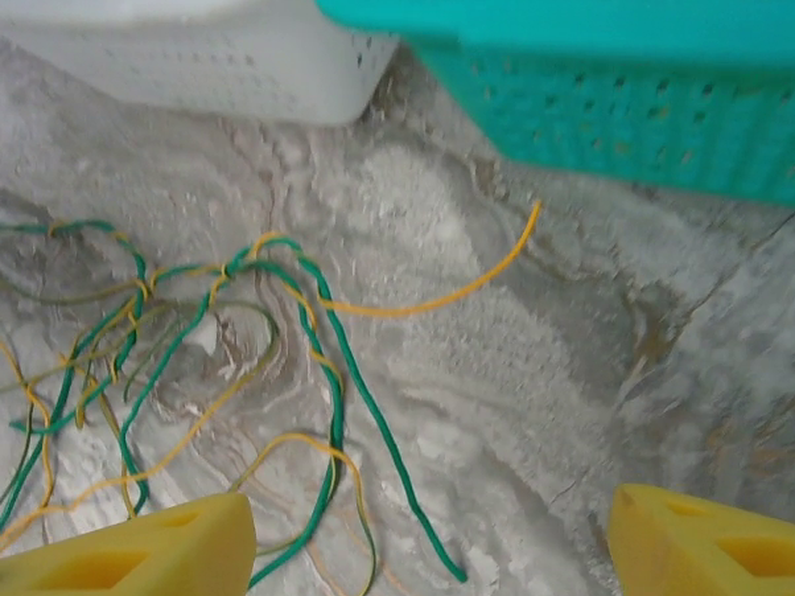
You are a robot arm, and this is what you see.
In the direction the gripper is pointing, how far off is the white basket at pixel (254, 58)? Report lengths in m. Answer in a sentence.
In the gripper's forward direction, the gap from the tips to the white basket at pixel (254, 58) measures 0.157 metres.
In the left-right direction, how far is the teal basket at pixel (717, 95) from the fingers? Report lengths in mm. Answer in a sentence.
Measured left/right from the fingertips, the teal basket at pixel (717, 95) sits 72 millimetres right.
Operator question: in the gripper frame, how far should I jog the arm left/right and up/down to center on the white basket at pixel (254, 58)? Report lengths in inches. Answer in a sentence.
To center the white basket at pixel (254, 58) on the tool axis, the gripper moves 2.7 inches left and 3.1 inches up.
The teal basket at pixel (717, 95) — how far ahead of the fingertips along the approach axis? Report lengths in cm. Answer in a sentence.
Along the tool axis, the teal basket at pixel (717, 95) sits beyond the tool tip by 6.8 centimetres.
